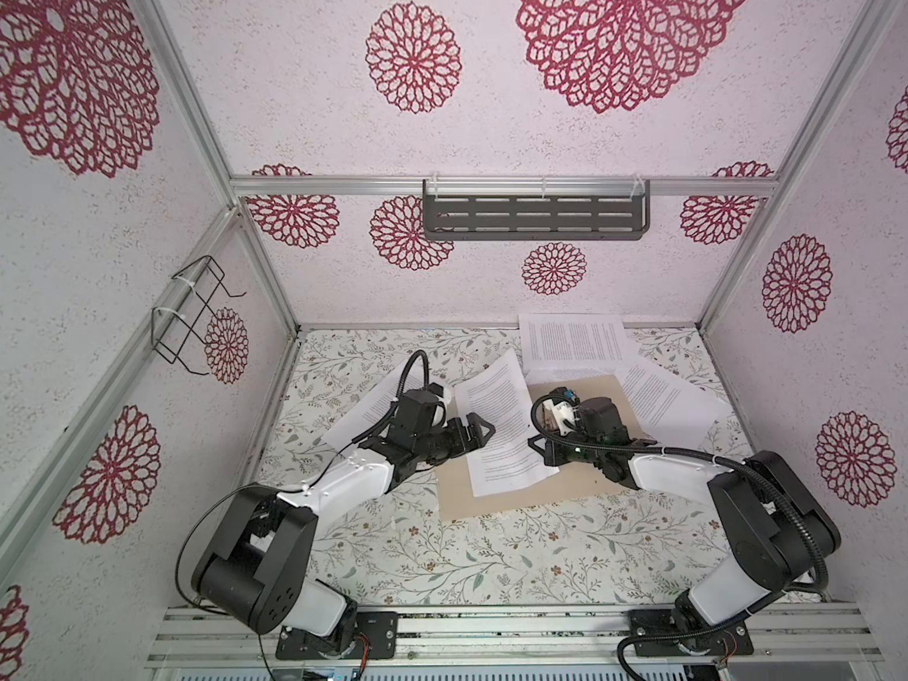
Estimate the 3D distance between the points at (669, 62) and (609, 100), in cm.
11.3
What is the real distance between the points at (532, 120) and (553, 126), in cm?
4.6
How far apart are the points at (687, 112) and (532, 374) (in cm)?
64.3
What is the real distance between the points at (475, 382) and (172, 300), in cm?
63.5
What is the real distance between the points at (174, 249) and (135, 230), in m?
0.101
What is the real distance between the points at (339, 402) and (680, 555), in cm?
81.8
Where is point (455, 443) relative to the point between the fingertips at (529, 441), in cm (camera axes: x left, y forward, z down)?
14.9, -13.7, -2.0
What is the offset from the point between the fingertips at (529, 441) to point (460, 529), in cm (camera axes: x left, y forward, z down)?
14.4, -5.1, 16.7
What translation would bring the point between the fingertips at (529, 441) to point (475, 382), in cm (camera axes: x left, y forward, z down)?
11.6, 15.8, -12.1
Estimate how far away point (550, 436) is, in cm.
81.8
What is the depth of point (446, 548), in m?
0.848
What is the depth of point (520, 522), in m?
0.884
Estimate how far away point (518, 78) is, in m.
0.804
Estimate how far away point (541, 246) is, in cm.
110.4
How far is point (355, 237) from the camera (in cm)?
106.6
